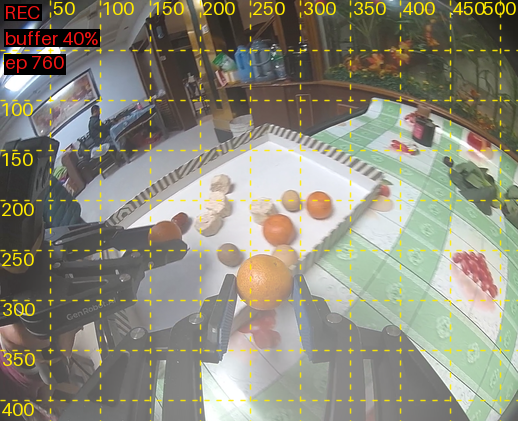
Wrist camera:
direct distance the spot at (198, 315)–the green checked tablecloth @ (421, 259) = 21.9 centimeters
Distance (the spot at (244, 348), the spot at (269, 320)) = 3.4 centimeters
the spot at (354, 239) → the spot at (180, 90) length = 388.1 centimeters
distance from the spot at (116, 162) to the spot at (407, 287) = 414.6 centimeters
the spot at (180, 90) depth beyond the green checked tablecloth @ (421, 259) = 257.2 centimeters
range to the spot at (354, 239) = 20.1 centimeters
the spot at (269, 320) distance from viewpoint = 16.2 centimeters
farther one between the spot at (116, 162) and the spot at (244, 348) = the spot at (116, 162)
